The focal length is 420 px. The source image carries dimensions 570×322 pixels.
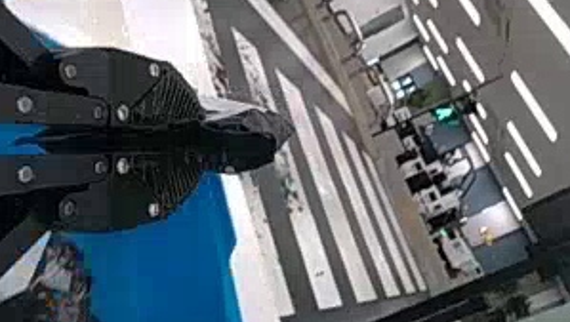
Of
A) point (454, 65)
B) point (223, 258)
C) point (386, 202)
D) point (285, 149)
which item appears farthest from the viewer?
point (454, 65)

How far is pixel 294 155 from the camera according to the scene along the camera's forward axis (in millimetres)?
3339

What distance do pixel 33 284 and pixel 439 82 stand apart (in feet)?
25.223

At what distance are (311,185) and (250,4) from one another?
2.148 metres

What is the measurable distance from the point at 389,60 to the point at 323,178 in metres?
4.306

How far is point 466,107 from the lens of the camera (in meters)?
7.095

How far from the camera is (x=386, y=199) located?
6337 millimetres

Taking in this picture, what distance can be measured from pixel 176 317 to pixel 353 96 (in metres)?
7.275

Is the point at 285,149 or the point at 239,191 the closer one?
the point at 239,191

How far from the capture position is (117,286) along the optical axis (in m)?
0.304

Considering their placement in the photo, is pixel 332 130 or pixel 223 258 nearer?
pixel 223 258

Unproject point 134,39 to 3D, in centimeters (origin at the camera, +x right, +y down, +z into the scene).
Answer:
(-16.6, -13.7, 47.5)

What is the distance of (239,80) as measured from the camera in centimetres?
294.9

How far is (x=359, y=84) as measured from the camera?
741.5 cm

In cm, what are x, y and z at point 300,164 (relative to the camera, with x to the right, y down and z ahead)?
(13.1, 2.7, 333.8)

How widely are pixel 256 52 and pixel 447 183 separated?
222.42 inches

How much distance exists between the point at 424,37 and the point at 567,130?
2.977m

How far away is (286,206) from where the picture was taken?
106.80 inches

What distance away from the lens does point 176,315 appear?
0.974 feet

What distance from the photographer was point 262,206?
94.12 inches

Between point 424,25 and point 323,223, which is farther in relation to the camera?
point 424,25

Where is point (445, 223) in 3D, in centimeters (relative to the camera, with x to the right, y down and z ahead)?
(333.4, 131.2, 835.7)

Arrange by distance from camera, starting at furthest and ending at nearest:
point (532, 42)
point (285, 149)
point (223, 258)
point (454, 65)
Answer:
point (454, 65) > point (532, 42) > point (285, 149) > point (223, 258)
